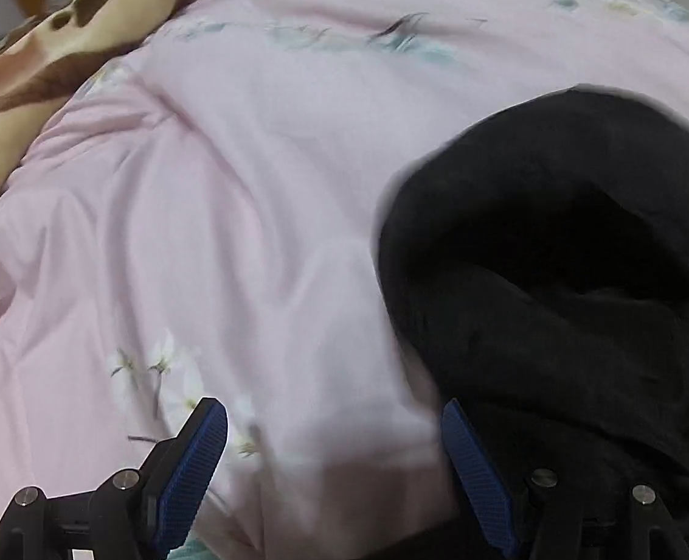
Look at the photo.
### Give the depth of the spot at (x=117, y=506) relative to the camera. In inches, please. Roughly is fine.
2

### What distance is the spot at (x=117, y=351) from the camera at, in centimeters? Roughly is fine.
18

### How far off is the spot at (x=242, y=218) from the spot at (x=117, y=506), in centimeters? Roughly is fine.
17

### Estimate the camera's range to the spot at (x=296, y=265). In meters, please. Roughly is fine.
0.19

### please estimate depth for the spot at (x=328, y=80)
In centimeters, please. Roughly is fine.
23

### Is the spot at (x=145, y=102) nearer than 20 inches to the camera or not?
Yes

